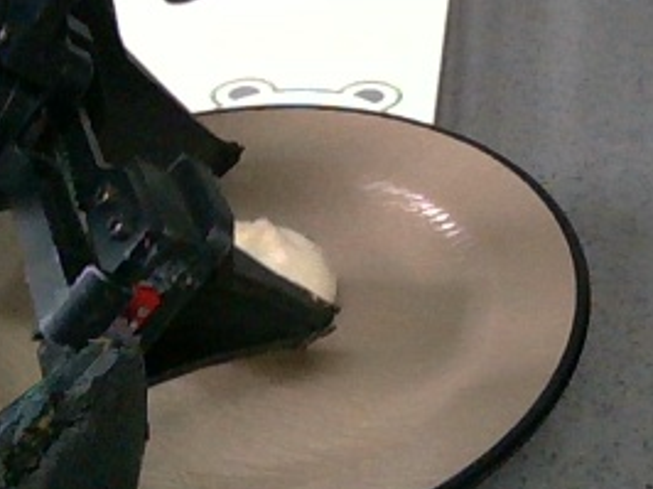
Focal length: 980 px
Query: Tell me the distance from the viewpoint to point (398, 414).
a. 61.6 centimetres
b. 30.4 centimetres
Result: b. 30.4 centimetres
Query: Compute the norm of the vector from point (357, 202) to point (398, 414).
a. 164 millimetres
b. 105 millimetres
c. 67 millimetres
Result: b. 105 millimetres
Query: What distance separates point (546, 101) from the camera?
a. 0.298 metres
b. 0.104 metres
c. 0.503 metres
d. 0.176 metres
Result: c. 0.503 metres
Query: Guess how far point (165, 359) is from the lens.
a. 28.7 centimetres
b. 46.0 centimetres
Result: a. 28.7 centimetres
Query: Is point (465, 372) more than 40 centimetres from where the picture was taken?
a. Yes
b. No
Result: b. No
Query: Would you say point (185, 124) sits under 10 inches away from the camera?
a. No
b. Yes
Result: a. No
